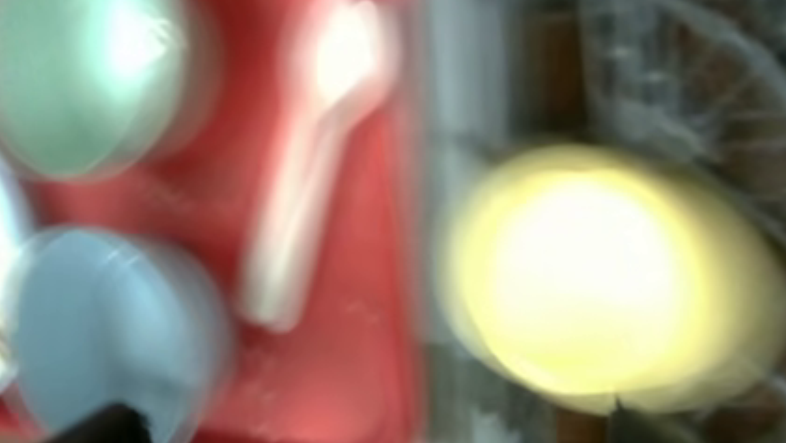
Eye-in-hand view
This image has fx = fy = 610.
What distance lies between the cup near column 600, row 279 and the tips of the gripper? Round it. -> 3 inches
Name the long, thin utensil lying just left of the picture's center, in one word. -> Spoon
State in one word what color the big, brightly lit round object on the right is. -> Yellow
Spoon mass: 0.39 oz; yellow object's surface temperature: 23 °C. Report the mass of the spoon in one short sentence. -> The spoon has a mass of 0.39 oz.
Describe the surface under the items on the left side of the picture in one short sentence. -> They are on a red surface that looks like a tray.
